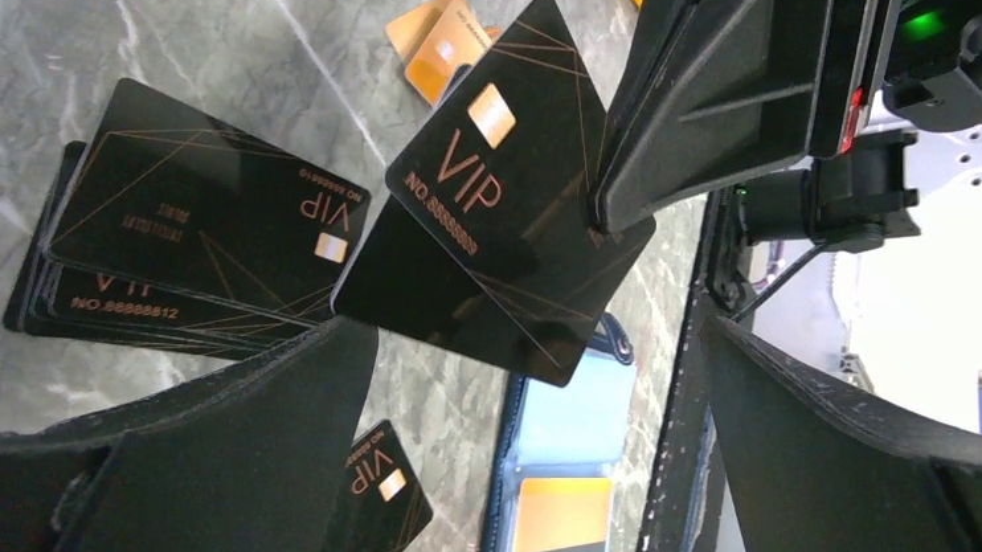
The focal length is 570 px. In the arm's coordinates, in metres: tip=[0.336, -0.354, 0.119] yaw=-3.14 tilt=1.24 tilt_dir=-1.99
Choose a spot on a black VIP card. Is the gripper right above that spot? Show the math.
Black VIP card: at (200, 215)
Going straight down, the gripper lands at: (536, 325)
Offset right in the image: about -0.052 m
Offset up in the image: about 0.032 m
Image right, in the arm's axes = (cos(yaw), sin(yaw)) = (cos(-3.14), sin(-3.14)) = (-1.000, -0.002)
Image up, in the arm's axes = (-sin(yaw), cos(yaw)) = (0.002, -1.000)
Move = offset right * image right + offset up * image up = -0.052 * (-1.000, -0.002) + 0.032 * (0.002, -1.000) = (0.052, -0.032) m
Goal = tip + move = (0.336, -0.354) + (0.052, -0.032) = (0.388, -0.386) m
Length of the move = sqrt(0.052^2 + (-0.032)^2) = 0.061 m
Lined up (within 0.02 m)? 0.061 >= 0.02, so no
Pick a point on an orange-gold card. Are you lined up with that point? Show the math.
Orange-gold card: at (454, 46)
Going straight down, the gripper lands at: (536, 325)
Offset right in the image: about 0.043 m, ignoring height (the point only appears left of the landing spot because of the viewpoint)
Offset up in the image: about 0.129 m
Image right, in the arm's axes = (cos(yaw), sin(yaw)) = (cos(-3.14), sin(-3.14)) = (-1.000, -0.002)
Image up, in the arm's axes = (-sin(yaw), cos(yaw)) = (0.002, -1.000)
Move = offset right * image right + offset up * image up = 0.043 * (-1.000, -0.002) + 0.129 * (0.002, -1.000) = (-0.043, -0.129) m
Goal = tip + move = (0.336, -0.354) + (-0.043, -0.129) = (0.293, -0.483) m
Length of the move = sqrt((-0.043)^2 + (-0.129)^2) = 0.136 m
Lined up (within 0.02 m)? 0.136 >= 0.02, so no
